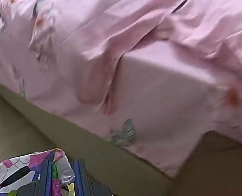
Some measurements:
- point x=185, y=81 to the bed at pixel x=134, y=41 dist: 14.5 centimetres.
- the bed at pixel x=134, y=41 z-depth: 47.1 centimetres.
- point x=174, y=101 range from camera: 42.5 centimetres.
